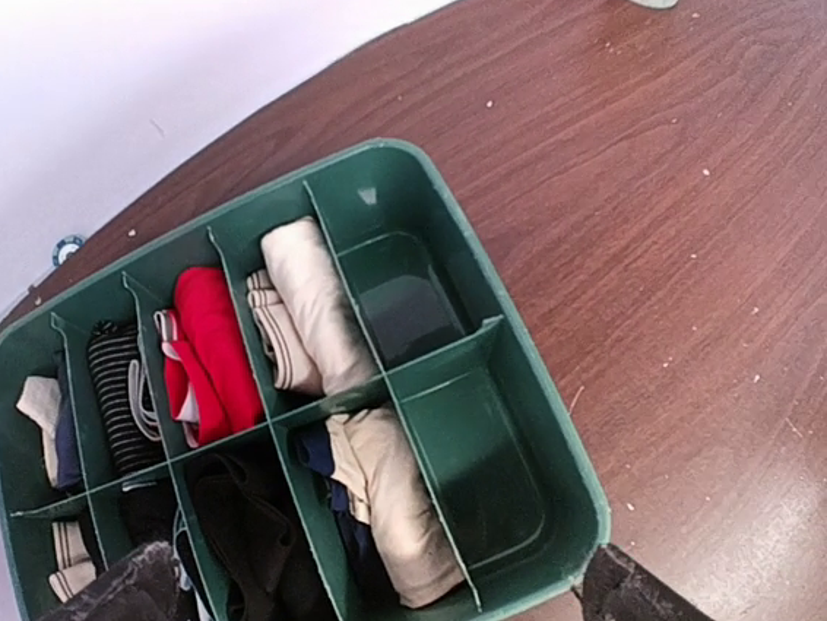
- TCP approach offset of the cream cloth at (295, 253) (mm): 194
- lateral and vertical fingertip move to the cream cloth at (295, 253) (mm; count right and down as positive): (-45, -14)
